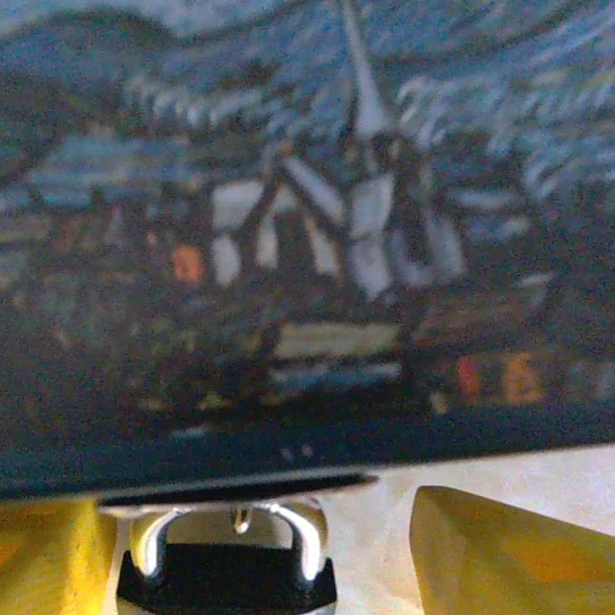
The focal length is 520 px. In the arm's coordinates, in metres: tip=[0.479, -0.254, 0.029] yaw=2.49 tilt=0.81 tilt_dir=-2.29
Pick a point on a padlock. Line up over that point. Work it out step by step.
Padlock: pixel (217, 603)
Where the gripper would land: (261, 510)
Gap right in the image: about -0.008 m
Gap up in the image: about -0.014 m
Image right, in the arm's axes = (cos(yaw), sin(yaw)) = (cos(2.49), sin(2.49)) = (-0.795, 0.606)
Image up, in the arm's axes = (-sin(yaw), cos(yaw)) = (-0.606, -0.795)
Move = gap right * image right + gap up * image up = -0.008 * (-0.795, 0.606) + (-0.014) * (-0.606, -0.795) = (0.015, 0.006) m
Goal = tip + move = (0.479, -0.254) + (0.015, 0.006) = (0.494, -0.248) m
Distance to move = sqrt(0.015^2 + 0.006^2) = 0.016 m
Lined up to begin with (within 0.02 m)? 0.016 < 0.02, so yes
